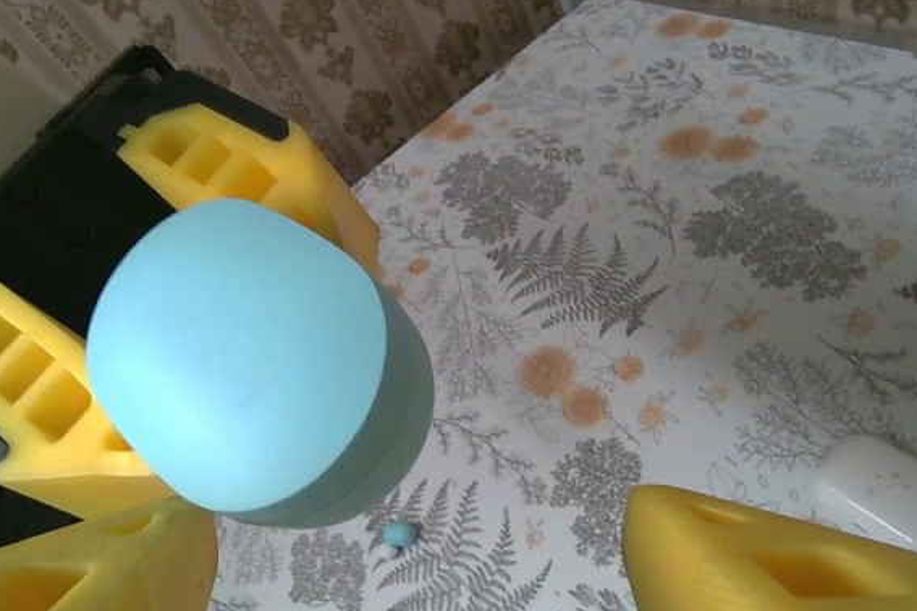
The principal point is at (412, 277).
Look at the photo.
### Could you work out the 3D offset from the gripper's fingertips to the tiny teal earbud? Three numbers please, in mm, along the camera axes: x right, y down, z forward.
(-11, 133, 315)

